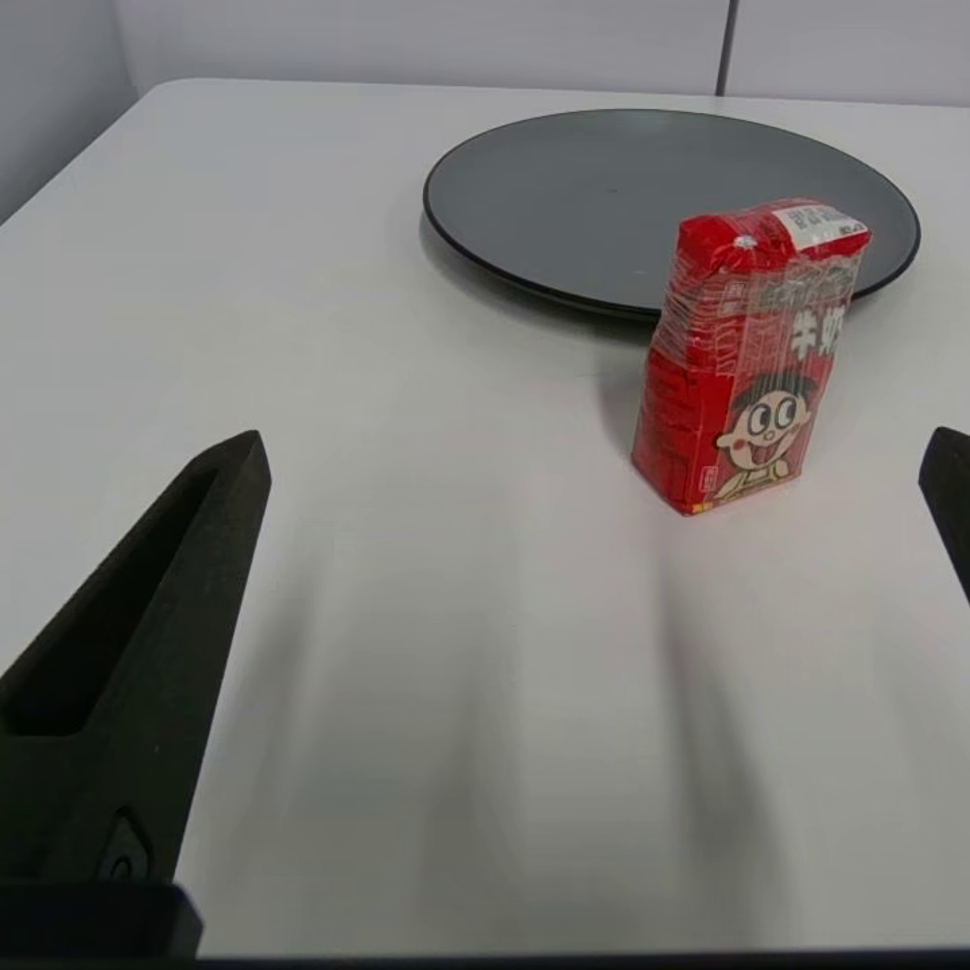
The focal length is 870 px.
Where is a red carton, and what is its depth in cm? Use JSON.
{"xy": [764, 264], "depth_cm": 22.1}
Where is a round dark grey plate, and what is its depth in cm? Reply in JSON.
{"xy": [561, 197], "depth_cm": 42.9}
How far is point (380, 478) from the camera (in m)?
0.274
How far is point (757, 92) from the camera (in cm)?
58.7
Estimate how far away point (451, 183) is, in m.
0.415
